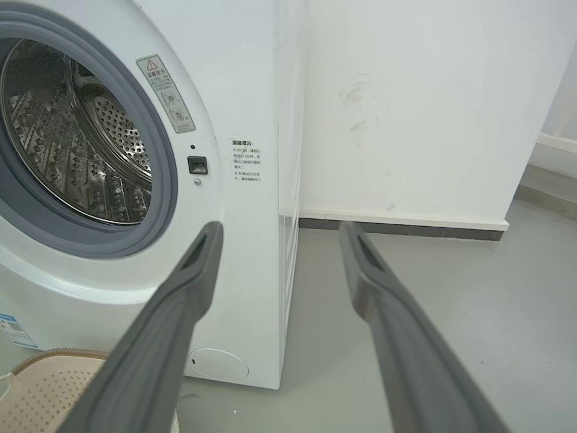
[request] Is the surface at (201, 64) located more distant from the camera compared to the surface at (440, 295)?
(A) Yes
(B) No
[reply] B
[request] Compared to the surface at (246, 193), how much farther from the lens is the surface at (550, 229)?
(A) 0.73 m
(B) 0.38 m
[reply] A
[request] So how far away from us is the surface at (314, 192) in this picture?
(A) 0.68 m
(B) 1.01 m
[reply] B
